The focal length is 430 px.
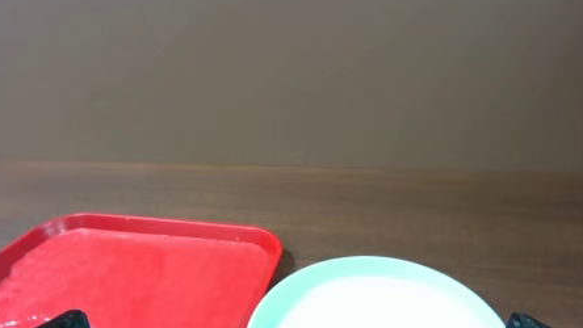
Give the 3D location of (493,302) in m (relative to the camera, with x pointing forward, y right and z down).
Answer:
(0.356, 0.172, 0.118)

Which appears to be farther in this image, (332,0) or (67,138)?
(67,138)

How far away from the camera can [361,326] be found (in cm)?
33.0

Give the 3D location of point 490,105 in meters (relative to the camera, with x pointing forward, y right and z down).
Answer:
(0.562, 0.264, -0.077)

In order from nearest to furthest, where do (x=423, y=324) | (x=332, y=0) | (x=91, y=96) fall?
(x=423, y=324) → (x=332, y=0) → (x=91, y=96)

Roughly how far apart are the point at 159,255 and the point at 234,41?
0.309m

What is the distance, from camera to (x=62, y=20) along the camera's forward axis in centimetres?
62.9

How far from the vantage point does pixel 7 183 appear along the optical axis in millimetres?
659

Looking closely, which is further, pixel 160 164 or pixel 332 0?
pixel 160 164

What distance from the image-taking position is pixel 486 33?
0.528m

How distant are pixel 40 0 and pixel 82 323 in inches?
26.60

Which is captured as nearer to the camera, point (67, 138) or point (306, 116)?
point (306, 116)

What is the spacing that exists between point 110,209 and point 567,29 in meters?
0.611

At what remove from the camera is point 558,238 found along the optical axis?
43.4 cm

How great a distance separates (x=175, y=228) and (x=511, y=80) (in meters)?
0.456

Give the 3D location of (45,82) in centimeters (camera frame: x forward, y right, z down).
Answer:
(67.9, -39.0, -13.0)

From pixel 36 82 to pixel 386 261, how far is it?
0.620 m

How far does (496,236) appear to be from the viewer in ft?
1.454

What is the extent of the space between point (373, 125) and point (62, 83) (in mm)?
486

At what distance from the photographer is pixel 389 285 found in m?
0.360

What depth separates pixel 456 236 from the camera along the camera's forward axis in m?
0.448

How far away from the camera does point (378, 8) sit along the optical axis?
21.23 inches

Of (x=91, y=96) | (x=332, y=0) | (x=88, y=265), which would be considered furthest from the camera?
(x=91, y=96)
